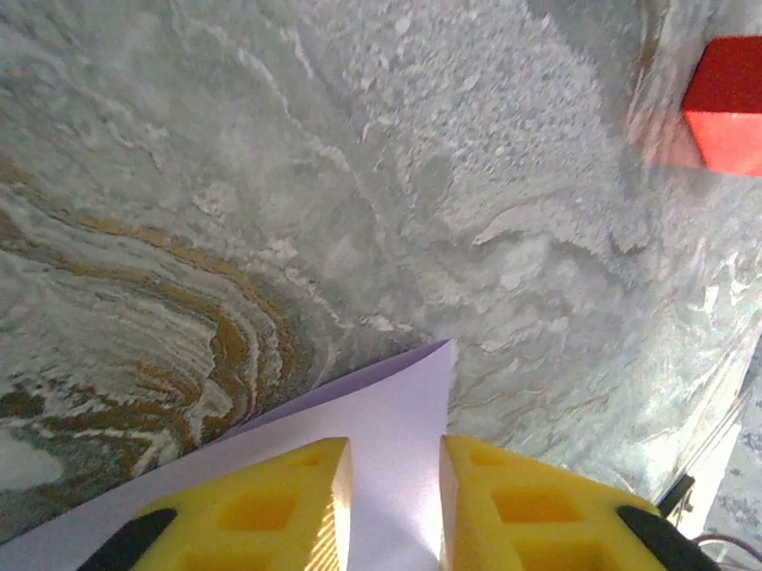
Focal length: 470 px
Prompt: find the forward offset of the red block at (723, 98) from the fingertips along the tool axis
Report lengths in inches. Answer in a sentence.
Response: Along the gripper's pointing direction, the red block at (723, 98) lies ahead of the fingertips by 4.6 in.

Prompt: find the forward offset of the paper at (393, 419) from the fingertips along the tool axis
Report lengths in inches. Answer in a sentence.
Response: Along the gripper's pointing direction, the paper at (393, 419) lies ahead of the fingertips by 1.1 in.

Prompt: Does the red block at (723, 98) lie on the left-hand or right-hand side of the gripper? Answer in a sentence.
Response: To center on the red block at (723, 98), the arm must translate right.

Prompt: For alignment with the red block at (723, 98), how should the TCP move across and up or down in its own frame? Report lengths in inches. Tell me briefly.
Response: Move the gripper 4.8 in right and 2.4 in up.

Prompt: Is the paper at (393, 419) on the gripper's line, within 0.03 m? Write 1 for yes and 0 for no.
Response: 1

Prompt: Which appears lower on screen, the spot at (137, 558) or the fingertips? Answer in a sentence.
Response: In the picture, the spot at (137, 558) appears lower than the fingertips.

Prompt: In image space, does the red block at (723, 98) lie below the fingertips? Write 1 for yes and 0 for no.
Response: 0.

